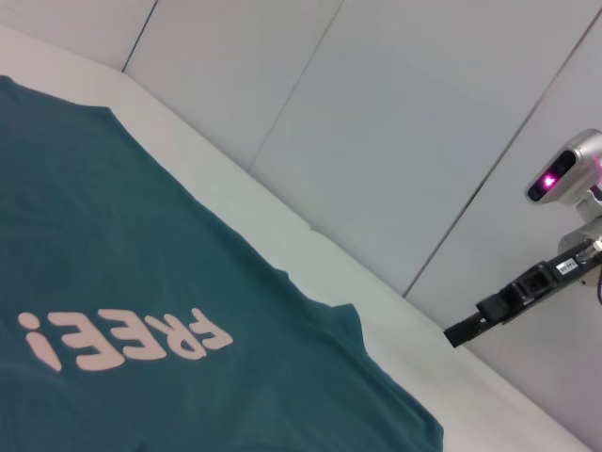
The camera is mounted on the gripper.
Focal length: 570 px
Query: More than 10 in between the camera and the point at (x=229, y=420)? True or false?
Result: True.
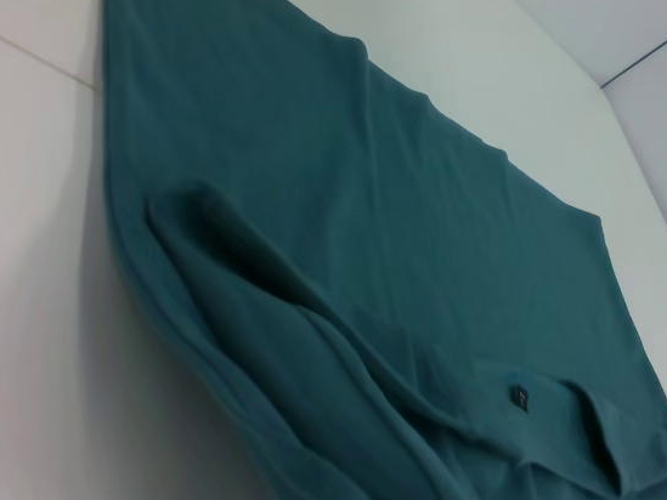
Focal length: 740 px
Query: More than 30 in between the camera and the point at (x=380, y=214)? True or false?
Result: False.
